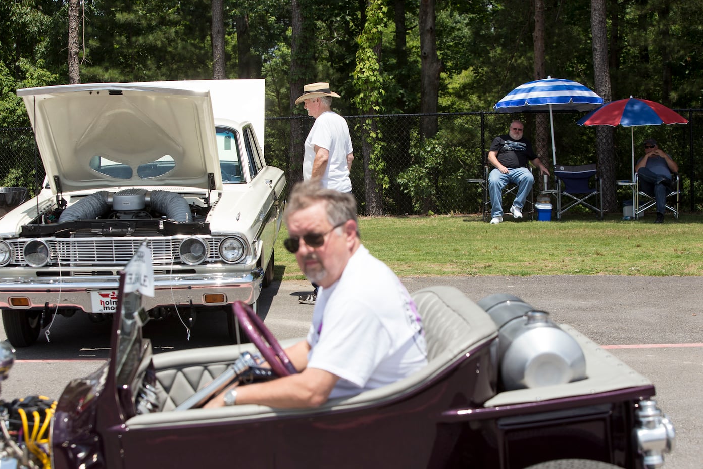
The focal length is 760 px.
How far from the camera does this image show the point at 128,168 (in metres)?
7.29

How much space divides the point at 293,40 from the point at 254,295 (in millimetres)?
15030

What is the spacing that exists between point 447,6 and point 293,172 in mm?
11011

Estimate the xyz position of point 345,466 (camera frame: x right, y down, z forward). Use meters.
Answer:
(-0.02, 0.74, 2.43)

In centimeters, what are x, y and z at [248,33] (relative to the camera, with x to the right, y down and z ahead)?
(-363, -708, 2680)

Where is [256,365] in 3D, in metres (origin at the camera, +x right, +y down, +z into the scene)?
(-0.34, 0.47, 2.71)

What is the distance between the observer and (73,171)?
23.3 feet

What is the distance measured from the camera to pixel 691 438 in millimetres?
4087

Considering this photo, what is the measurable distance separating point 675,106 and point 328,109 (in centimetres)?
1901

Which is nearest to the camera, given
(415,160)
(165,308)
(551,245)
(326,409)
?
(326,409)

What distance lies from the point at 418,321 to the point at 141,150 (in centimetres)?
492

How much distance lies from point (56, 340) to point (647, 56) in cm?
2171

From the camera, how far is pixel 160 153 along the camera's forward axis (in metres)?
7.02

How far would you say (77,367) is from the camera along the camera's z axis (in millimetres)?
5673

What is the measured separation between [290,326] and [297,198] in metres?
4.12

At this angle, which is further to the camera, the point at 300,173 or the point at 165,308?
the point at 300,173

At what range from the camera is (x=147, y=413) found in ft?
8.82

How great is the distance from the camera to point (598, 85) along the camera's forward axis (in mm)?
15961

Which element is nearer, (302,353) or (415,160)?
(302,353)

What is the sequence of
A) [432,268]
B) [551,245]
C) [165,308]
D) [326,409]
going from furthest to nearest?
[551,245], [432,268], [165,308], [326,409]

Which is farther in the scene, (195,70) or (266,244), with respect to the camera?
(195,70)

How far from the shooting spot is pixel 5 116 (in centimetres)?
2275

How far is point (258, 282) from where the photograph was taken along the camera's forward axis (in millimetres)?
5926
